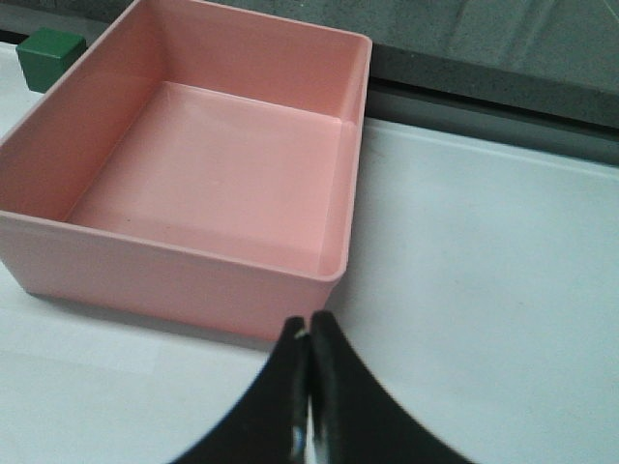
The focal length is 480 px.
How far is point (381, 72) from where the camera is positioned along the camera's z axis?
1.748 ft

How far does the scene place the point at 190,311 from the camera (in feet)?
1.114

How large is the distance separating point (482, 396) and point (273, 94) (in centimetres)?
38.0

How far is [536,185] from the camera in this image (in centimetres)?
54.2

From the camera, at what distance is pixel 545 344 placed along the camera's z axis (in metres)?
0.397

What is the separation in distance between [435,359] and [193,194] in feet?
0.837

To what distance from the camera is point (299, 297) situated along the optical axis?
30.1 centimetres

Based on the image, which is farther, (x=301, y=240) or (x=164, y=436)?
(x=301, y=240)

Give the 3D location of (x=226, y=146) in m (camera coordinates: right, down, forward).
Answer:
(-0.083, -0.078, 0.500)

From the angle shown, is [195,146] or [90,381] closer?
[90,381]

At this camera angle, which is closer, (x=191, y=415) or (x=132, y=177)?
(x=191, y=415)

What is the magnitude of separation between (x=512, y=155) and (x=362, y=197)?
8.53 inches

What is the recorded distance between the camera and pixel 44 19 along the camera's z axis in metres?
0.550

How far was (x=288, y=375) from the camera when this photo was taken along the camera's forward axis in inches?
3.33

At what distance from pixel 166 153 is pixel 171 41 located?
13.6 cm

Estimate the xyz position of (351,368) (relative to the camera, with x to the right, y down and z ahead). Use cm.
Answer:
(0.8, 2.7, 8.6)

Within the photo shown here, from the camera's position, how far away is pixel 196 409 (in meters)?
0.320

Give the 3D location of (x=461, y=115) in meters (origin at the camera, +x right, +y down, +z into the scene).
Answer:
(0.184, -0.125, 0.567)

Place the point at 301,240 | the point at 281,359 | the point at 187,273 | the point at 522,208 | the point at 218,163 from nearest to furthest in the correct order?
the point at 281,359 → the point at 187,273 → the point at 301,240 → the point at 218,163 → the point at 522,208

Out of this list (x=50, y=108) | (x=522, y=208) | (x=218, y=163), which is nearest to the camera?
(x=50, y=108)

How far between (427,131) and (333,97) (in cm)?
12.6

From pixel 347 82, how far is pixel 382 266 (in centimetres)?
22.2

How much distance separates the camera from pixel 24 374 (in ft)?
1.043
